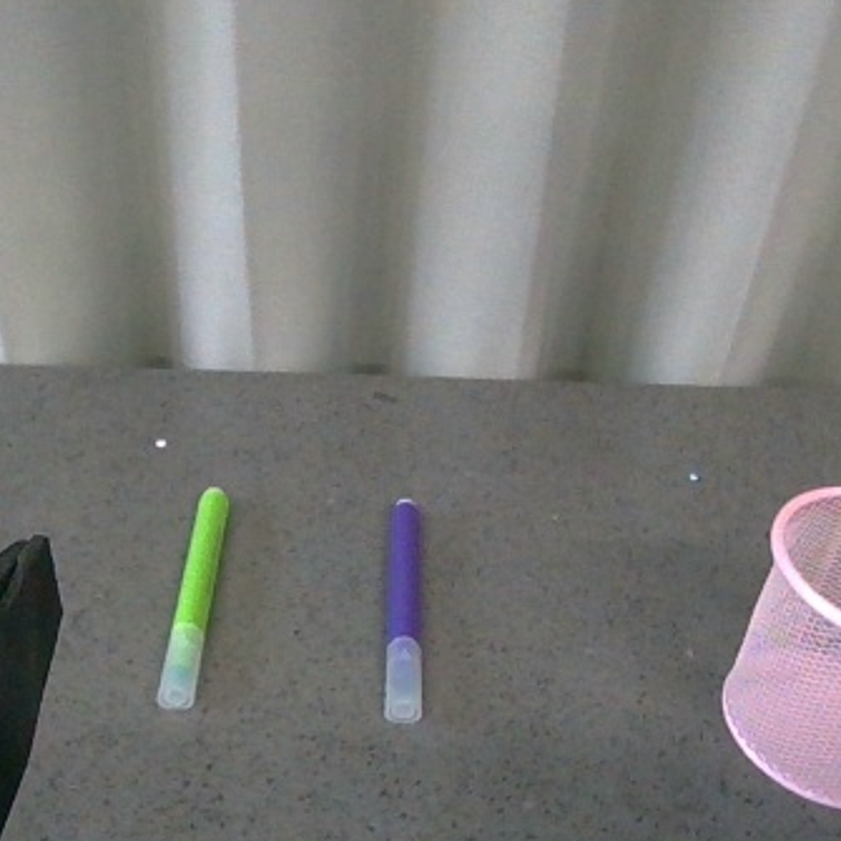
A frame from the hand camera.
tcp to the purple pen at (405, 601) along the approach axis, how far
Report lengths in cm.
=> About 27.8 cm.
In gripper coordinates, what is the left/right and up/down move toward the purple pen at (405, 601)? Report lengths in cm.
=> 1.2 cm to the right, 26.2 cm down.
